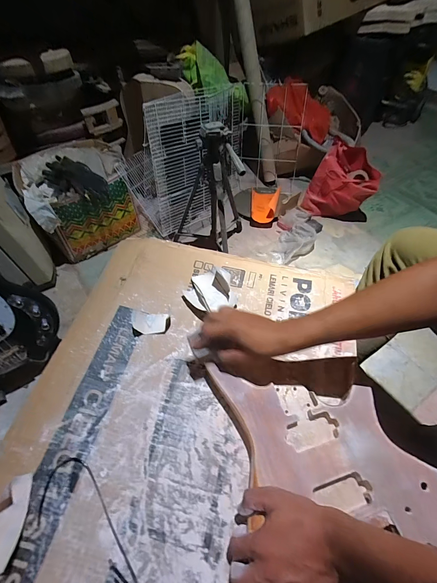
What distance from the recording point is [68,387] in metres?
0.480

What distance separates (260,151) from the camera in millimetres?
1419

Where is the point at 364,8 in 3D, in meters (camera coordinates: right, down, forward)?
(0.683, -1.329, 1.373)

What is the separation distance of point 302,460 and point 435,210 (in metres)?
1.558

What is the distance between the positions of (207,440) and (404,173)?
5.741 ft

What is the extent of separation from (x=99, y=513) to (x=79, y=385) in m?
0.183

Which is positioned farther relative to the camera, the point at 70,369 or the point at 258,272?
the point at 258,272

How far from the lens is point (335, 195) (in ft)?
4.214

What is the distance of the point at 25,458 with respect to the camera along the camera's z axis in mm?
417

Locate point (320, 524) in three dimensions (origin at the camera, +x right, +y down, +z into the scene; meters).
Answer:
(0.118, 0.270, 0.337)

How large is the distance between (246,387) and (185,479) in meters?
0.159

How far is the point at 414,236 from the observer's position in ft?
1.794

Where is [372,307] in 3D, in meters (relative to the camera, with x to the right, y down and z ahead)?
(0.205, 0.021, 0.387)

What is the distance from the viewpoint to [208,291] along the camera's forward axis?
1.988 ft

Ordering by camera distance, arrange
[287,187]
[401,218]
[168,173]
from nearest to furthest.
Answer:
[168,173], [401,218], [287,187]

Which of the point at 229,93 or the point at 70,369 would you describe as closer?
the point at 70,369

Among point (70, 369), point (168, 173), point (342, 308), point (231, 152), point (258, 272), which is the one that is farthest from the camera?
point (168, 173)

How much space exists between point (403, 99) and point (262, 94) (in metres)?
1.279

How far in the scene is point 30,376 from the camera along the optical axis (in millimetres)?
934

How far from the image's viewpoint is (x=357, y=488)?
1.324 ft

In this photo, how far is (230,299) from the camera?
58.9cm

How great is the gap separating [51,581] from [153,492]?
0.144 meters

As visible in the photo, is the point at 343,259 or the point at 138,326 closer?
the point at 138,326
